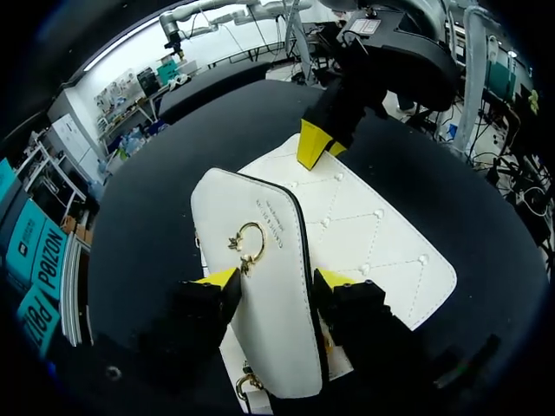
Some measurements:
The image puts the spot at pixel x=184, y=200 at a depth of 0.251 m.
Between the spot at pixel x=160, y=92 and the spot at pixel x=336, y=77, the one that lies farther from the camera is the spot at pixel x=160, y=92.
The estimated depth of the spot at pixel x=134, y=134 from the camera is 2.578 m.
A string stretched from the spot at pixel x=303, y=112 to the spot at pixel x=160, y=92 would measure 4.094 m.
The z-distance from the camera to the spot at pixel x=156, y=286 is 0.174 m.
